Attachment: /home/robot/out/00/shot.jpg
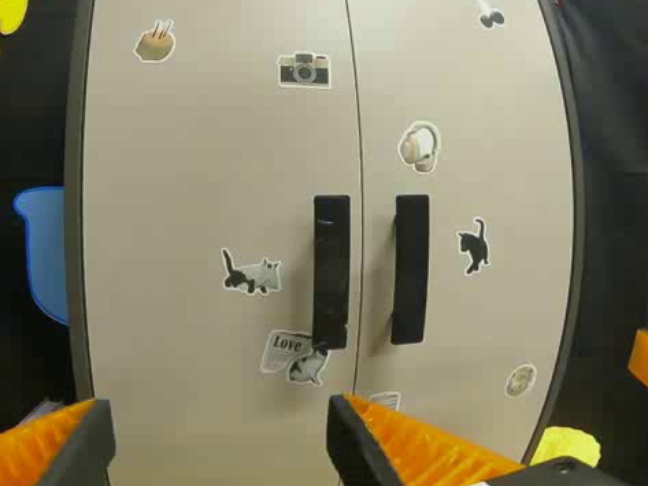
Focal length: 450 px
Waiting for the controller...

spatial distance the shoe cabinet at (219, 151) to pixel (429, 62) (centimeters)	23
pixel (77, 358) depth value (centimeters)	36
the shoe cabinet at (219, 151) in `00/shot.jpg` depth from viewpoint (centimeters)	37
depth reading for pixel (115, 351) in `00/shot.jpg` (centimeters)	36
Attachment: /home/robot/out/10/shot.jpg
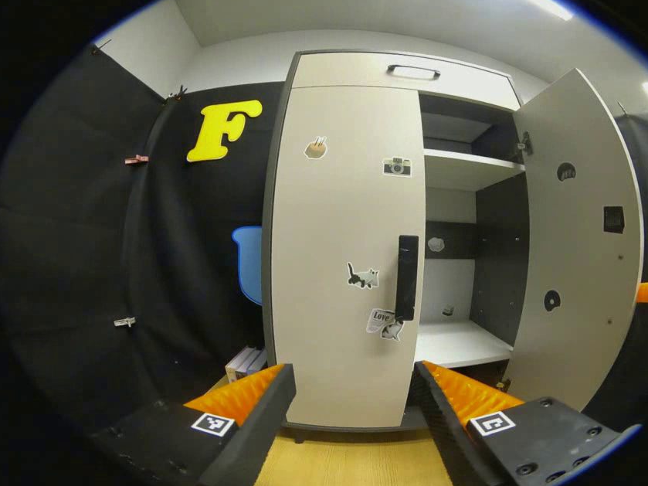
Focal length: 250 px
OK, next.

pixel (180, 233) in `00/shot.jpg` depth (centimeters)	37
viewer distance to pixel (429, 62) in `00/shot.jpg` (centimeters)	40
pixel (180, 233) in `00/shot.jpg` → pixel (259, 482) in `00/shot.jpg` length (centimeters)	32
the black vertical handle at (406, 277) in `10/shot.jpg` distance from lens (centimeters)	34
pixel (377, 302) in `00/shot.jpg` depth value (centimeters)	40
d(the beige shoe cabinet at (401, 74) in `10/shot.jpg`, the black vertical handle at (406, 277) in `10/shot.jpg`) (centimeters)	47
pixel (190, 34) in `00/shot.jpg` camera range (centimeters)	35
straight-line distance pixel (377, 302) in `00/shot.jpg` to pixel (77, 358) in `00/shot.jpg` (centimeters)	29
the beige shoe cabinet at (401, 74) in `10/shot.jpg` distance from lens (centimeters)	39
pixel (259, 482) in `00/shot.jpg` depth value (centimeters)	41
